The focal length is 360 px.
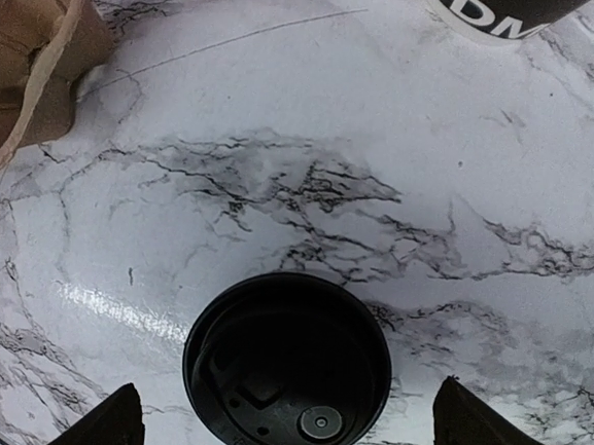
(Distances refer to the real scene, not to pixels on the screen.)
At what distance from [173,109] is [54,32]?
3.84 inches

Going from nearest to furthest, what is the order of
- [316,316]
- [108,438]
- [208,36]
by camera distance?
[108,438] < [316,316] < [208,36]

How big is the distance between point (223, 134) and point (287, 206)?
41mm

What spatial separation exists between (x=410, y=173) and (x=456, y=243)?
3.5 centimetres

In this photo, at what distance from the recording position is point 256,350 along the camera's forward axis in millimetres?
125

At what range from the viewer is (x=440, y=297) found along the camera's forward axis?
14.0 cm

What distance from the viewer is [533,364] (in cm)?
13.7

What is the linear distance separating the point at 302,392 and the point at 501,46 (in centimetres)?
17.7

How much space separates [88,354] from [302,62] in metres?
0.17

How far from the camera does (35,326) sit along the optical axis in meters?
0.15

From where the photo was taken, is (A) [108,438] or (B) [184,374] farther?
(B) [184,374]

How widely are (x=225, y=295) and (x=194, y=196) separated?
4.4 cm

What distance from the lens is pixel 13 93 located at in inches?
5.65

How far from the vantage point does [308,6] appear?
14.1 cm

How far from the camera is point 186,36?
14.4 cm

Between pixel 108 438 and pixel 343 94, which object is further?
pixel 343 94

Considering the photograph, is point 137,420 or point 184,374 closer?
point 137,420

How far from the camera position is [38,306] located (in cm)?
15.1

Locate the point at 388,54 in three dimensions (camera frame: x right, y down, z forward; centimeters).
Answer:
(4.0, -7.3, 14.0)

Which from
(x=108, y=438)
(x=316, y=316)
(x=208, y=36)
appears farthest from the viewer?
(x=208, y=36)

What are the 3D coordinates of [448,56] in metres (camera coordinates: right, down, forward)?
(0.068, -0.075, 0.138)

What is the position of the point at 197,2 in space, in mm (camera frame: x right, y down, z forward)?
(-47, -106, 144)

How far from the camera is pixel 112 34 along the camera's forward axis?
146mm
